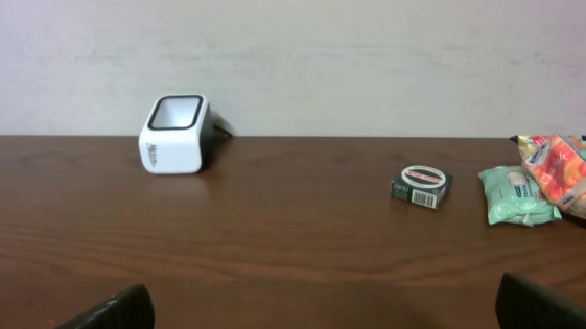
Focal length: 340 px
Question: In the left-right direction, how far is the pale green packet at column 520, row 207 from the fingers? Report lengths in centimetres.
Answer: 22.5 centimetres to the right, more or less.

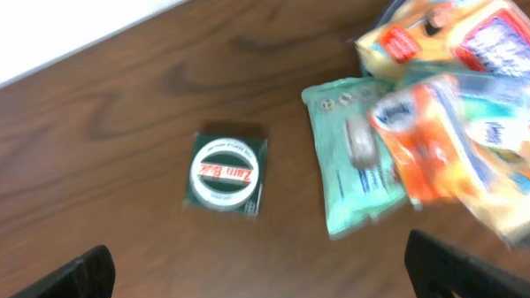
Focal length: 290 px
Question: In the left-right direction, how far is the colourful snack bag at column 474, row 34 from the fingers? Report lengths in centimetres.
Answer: 16.1 centimetres to the right, more or less.

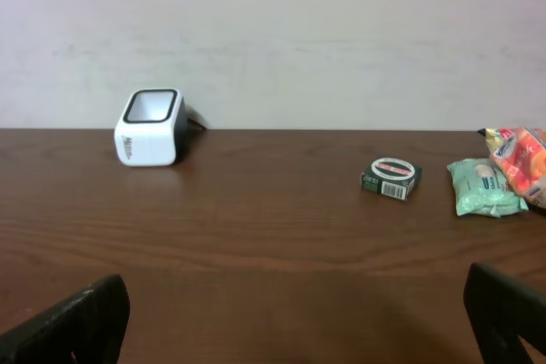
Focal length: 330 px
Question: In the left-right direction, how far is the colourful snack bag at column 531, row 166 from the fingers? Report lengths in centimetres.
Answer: 26.3 centimetres to the right, more or less.

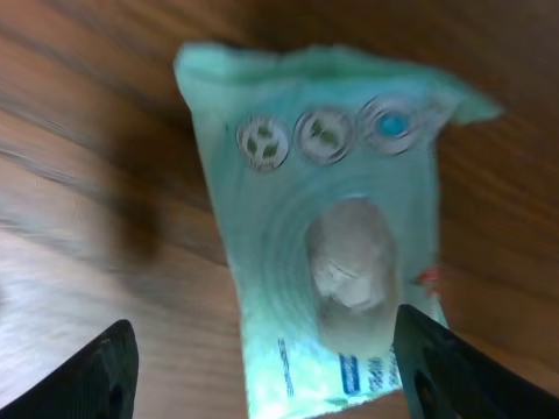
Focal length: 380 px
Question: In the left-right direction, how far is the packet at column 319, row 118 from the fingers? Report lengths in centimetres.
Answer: 1.9 centimetres to the right, more or less.

